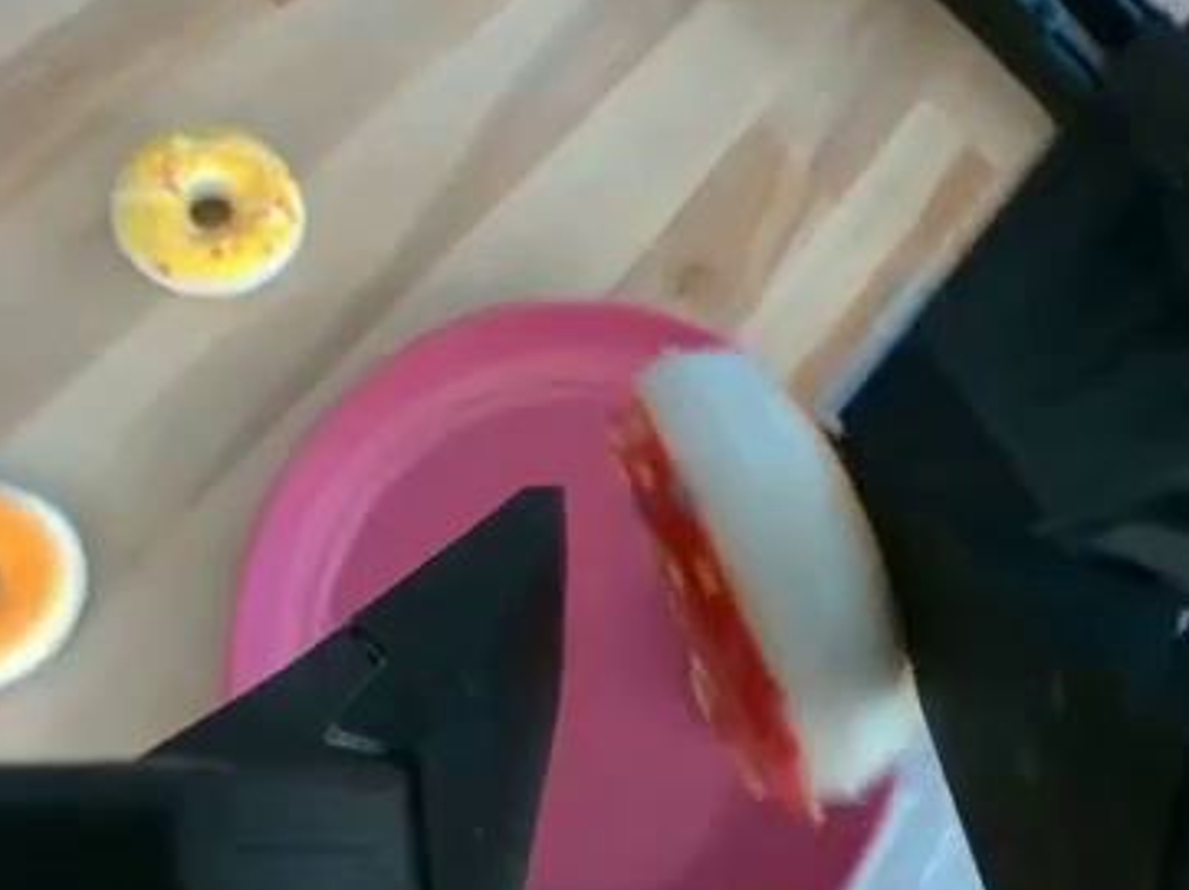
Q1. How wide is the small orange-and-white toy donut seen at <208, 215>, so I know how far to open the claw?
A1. Roughly 0.048 meters

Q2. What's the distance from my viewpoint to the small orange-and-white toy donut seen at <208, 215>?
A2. Roughly 0.294 meters

